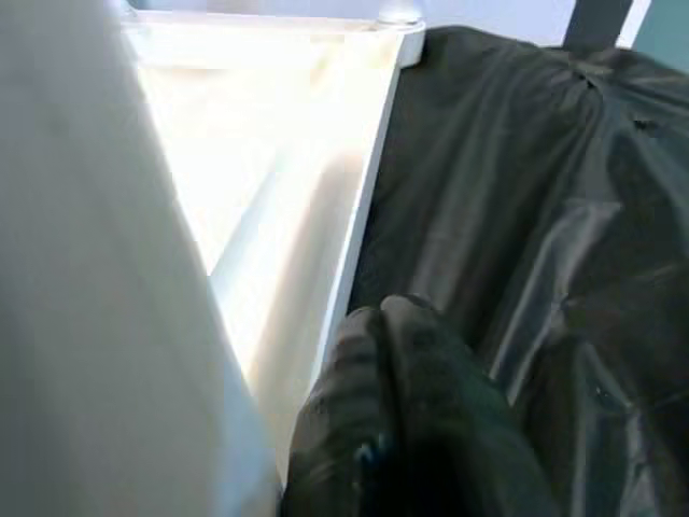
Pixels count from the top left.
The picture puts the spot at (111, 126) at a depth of 124 millimetres.
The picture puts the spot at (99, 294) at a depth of 79 millimetres.
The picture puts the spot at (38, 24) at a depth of 81 millimetres.
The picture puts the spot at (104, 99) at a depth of 143 millimetres.
